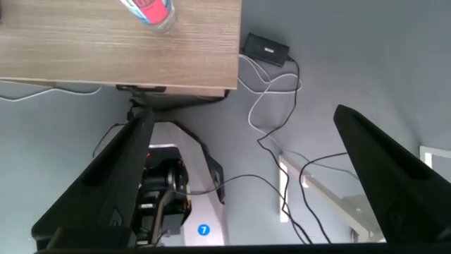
- true width of the small black box: 0.096 metres.
- the small black box length estimate: 0.212 metres.
